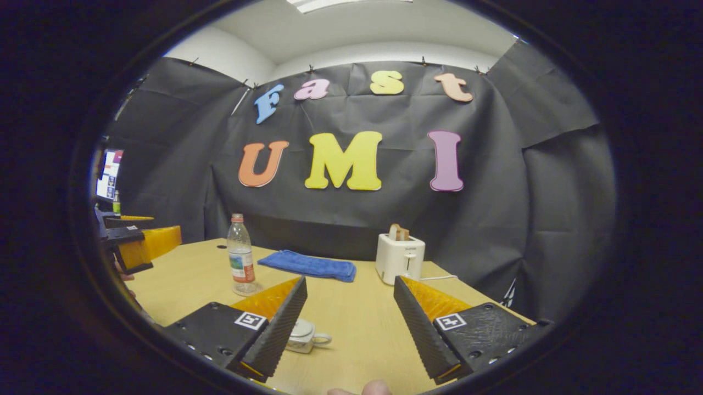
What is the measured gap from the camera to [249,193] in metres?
0.842

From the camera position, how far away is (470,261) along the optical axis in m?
0.613

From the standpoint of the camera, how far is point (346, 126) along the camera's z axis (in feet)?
2.635

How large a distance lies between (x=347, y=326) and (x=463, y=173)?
73.4 cm

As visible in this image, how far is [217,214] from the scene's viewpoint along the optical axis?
87.7 centimetres

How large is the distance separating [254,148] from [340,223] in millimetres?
729

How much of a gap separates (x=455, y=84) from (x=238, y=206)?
1521 millimetres

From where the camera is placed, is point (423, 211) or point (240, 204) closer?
point (423, 211)

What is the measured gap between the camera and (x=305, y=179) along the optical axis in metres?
0.808

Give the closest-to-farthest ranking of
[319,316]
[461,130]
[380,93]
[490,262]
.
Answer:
[319,316] → [490,262] → [461,130] → [380,93]

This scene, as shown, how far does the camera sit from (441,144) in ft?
2.121

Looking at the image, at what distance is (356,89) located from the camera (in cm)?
83.2

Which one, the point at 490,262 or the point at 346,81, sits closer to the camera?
the point at 490,262

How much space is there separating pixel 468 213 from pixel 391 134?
528 millimetres

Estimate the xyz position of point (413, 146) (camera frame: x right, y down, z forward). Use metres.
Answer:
(0.266, -0.284, 0.715)

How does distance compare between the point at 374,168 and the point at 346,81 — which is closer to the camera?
the point at 374,168

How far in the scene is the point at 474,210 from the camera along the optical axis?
0.624 metres

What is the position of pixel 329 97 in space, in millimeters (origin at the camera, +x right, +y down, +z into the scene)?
(-141, -692, 852)

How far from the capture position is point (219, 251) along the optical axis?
580 mm

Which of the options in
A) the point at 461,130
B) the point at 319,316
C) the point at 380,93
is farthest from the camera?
the point at 380,93

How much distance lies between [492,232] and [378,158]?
0.637 m

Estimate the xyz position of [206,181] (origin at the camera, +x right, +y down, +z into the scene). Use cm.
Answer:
(-95.1, -15.5, 83.2)

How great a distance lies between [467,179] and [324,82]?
1068 mm
